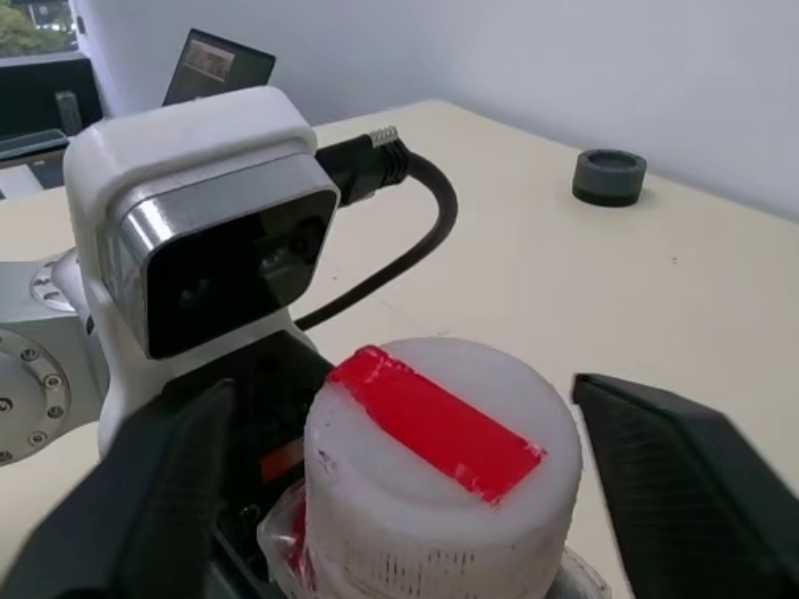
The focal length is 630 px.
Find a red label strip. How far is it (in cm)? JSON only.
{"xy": [454, 436], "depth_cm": 9.4}
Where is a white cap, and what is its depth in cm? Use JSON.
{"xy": [439, 566], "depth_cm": 8.5}
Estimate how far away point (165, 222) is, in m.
0.106
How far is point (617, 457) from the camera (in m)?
0.086
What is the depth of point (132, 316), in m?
0.122
